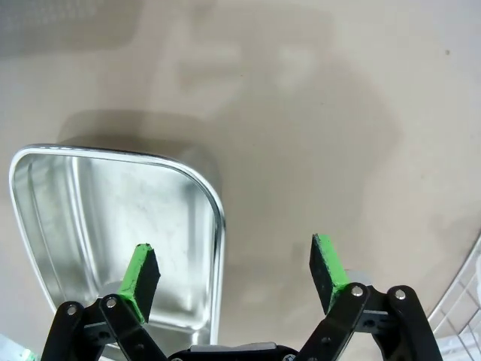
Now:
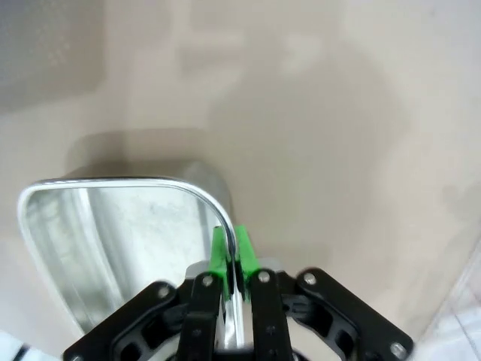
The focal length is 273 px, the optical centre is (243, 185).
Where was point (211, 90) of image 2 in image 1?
[232, 82]
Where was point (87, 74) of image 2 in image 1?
[106, 42]
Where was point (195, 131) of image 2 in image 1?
[207, 119]
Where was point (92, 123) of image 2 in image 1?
[100, 94]
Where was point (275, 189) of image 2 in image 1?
[277, 191]
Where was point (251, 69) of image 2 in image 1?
[275, 69]
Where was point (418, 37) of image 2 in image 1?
[435, 68]
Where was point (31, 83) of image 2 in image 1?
[43, 43]
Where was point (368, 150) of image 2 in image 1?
[372, 166]
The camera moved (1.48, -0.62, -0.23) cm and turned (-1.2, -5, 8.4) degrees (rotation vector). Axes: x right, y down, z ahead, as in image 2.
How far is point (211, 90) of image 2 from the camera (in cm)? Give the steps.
Same point in image 1: (232, 82)
Lens distortion: too large to triangulate
Depth by eye ≈ 13.8 cm
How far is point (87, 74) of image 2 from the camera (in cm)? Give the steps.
Same point in image 1: (106, 42)
Lens distortion: too large to triangulate
Depth by eye ≈ 13.6 cm
